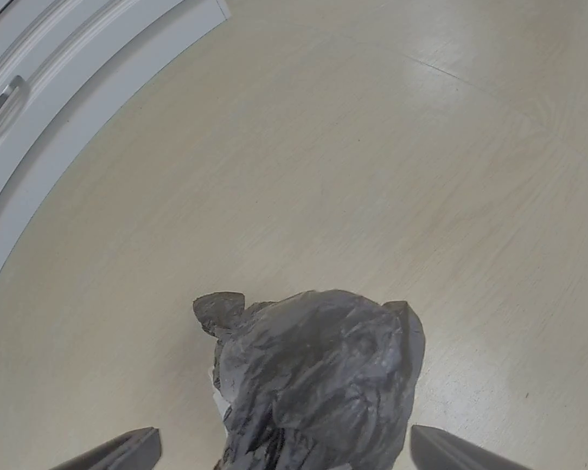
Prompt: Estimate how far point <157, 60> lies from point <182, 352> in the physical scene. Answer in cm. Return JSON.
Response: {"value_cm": 49.2}

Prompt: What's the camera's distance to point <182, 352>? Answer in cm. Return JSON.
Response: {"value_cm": 22.9}

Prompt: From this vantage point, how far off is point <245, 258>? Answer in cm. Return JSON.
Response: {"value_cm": 25.2}

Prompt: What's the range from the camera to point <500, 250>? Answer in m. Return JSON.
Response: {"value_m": 0.200}

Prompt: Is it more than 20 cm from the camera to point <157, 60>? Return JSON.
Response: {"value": true}

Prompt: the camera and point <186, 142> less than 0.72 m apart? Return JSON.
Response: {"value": true}

